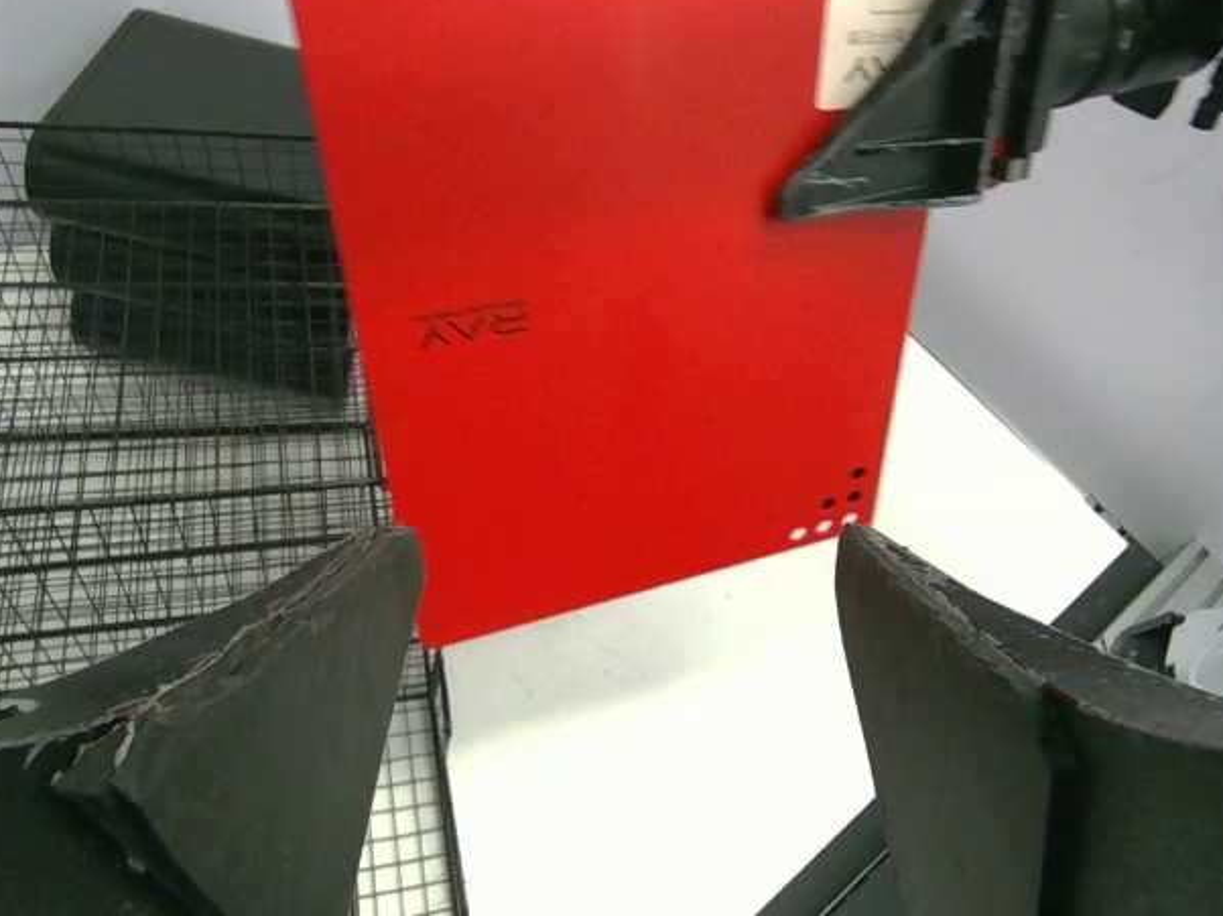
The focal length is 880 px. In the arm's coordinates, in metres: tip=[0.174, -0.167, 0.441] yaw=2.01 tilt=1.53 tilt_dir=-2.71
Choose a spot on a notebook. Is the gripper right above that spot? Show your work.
Notebook: pixel (612, 287)
Spot straight below the gripper: below the picture
Gap right in the picture ≈ 0.011 m
Gap up in the picture ≈ 0.165 m
Picture right, in the arm's axes = (cos(yaw), sin(yaw)) = (cos(2.01), sin(2.01)) = (-0.425, 0.905)
Picture up, in the arm's axes = (-sin(yaw), cos(yaw)) = (-0.905, -0.425)
Move = gap right × picture right + gap up × picture up = 0.011 × (-0.425, 0.905) + 0.165 × (-0.905, -0.425) = (-0.154, -0.060) m
Goal = tip + move = (0.174, -0.167) + (-0.154, -0.060) = (0.020, -0.227) m
Length of the move = √((-0.154)² + (-0.060)²) = 0.165 m
Lined up (within 0.02 m)? 0.165 ≥ 0.02, so no
